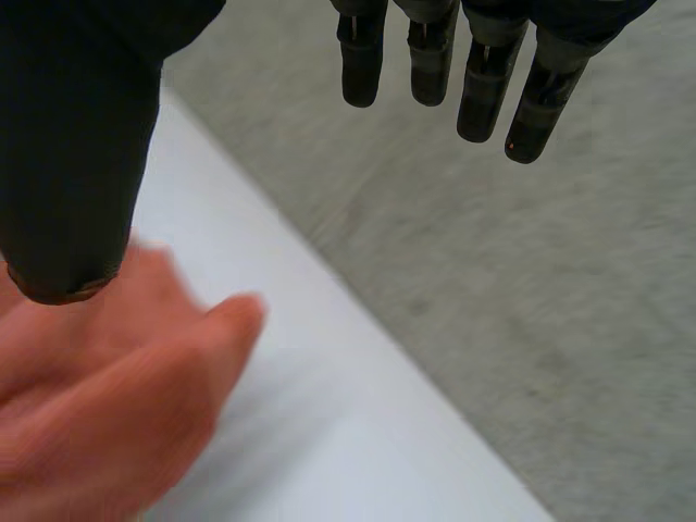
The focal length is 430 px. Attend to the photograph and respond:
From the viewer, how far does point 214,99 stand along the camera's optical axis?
812 mm

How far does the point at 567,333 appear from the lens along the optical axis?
59.0cm

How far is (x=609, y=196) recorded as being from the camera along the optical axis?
555 mm

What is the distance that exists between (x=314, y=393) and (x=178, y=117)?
1.938ft

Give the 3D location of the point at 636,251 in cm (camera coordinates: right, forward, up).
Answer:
(37.7, 54.7, 0.7)

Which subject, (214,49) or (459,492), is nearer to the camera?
(459,492)

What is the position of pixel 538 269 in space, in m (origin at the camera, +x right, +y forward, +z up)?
(0.273, 0.598, -0.016)

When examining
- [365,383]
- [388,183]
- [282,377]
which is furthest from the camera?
[388,183]

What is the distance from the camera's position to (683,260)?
0.527 m

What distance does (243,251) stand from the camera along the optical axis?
579 millimetres

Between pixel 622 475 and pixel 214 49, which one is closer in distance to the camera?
pixel 622 475

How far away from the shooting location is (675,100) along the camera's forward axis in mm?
518

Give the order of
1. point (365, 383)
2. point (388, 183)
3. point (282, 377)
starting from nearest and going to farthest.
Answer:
point (282, 377), point (365, 383), point (388, 183)

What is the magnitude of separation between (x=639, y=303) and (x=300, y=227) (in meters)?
0.516

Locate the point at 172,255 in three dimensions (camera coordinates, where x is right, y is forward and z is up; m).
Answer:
(-0.188, 0.468, 0.003)

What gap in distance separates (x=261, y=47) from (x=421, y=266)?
48.1 centimetres

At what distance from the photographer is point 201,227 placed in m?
0.553

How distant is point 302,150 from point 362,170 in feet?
0.388

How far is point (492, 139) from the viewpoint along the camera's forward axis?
610 mm

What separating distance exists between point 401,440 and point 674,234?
0.423m

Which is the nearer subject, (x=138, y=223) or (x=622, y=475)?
(x=138, y=223)

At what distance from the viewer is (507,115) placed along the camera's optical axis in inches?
23.56

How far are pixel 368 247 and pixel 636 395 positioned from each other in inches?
16.73
